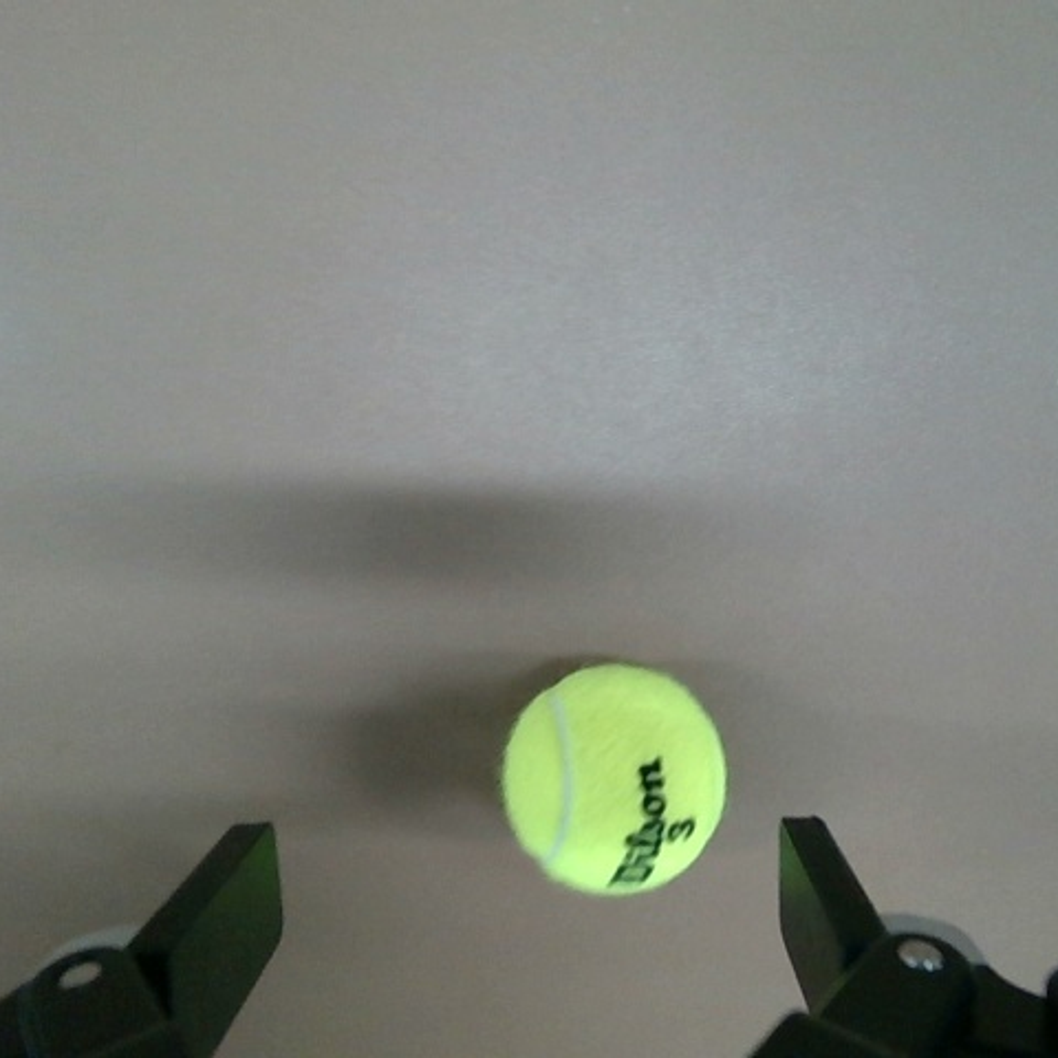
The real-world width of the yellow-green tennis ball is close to 0.067 meters.
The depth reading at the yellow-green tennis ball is 0.243 meters.
